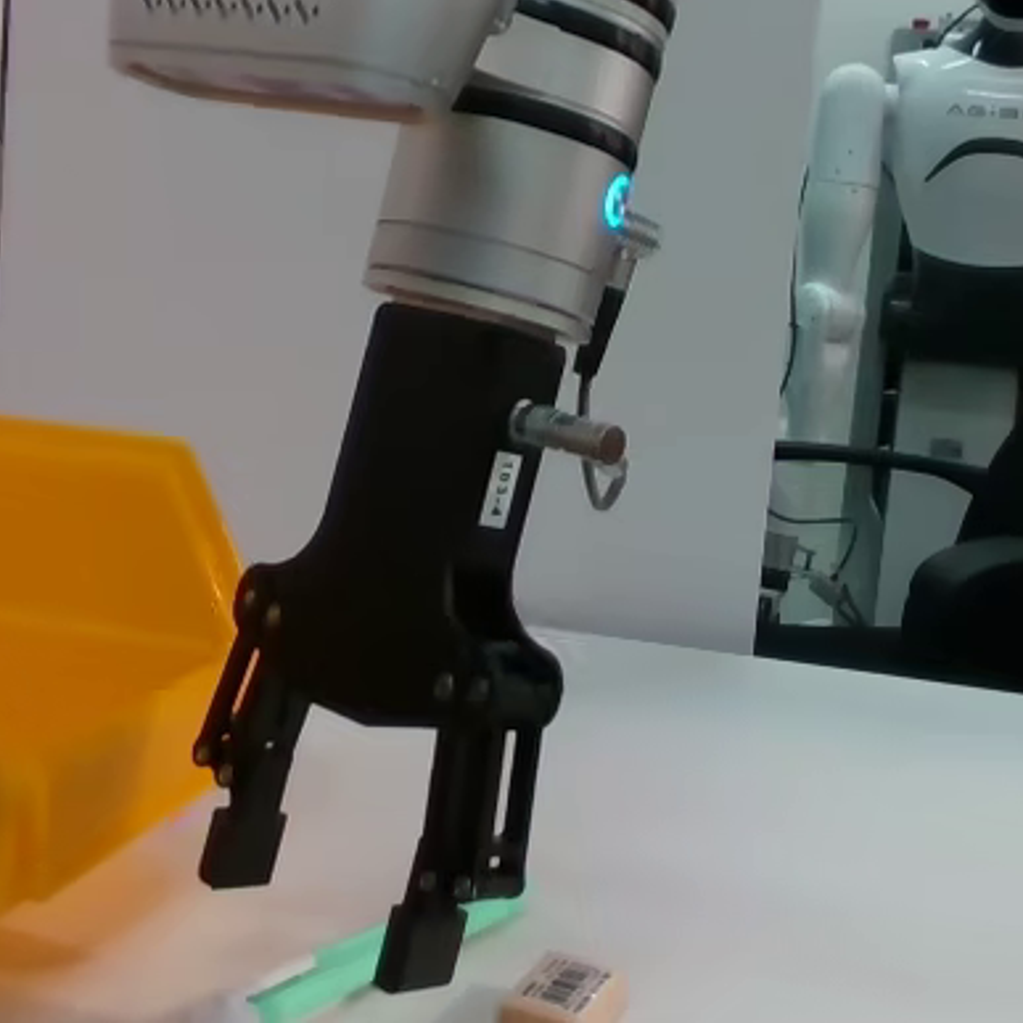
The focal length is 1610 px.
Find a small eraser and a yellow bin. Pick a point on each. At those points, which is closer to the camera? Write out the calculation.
Small eraser: at (572, 982), depth: about 40.2 cm
Yellow bin: at (48, 572), depth: about 50.0 cm
Compare the depths: 40.2 < 50.0
Closer: small eraser
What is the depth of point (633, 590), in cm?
79.4
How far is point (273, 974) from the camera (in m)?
0.393
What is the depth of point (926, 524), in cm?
247.7
